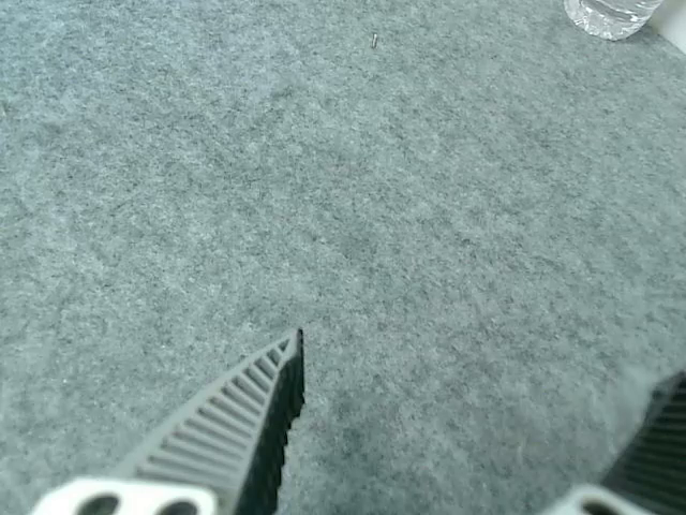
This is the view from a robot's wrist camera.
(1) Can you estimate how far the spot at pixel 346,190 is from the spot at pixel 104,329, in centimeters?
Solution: Around 9 centimeters.
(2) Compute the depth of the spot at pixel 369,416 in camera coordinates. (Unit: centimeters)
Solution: Close to 14 centimeters.
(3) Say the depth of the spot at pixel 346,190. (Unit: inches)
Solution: 7 inches, roughly.
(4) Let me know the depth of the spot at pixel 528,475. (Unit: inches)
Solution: 6 inches from the camera.
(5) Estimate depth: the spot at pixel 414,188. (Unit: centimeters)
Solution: 18 centimeters, roughly.
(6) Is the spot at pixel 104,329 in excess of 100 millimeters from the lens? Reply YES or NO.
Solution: YES
